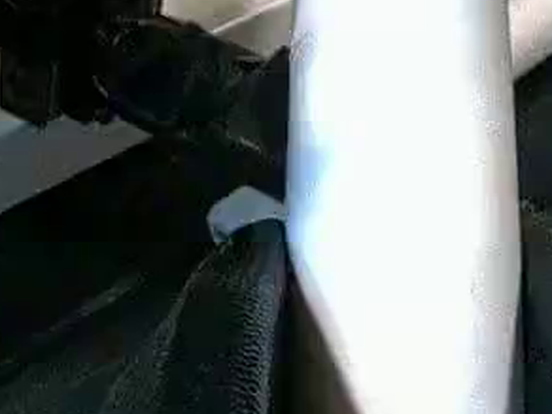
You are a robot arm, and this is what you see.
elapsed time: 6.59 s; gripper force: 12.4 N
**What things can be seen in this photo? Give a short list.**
A bright white tapered object, dark textured material, a small pale piece

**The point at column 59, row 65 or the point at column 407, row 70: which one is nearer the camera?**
Looks like the point at column 407, row 70.

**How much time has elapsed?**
The elapsed time is 6.59 s.

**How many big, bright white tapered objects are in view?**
There is one big, bright white tapered object.

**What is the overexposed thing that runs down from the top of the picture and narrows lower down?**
It is a smooth white tapered object, though exactly what it is can't be made out.

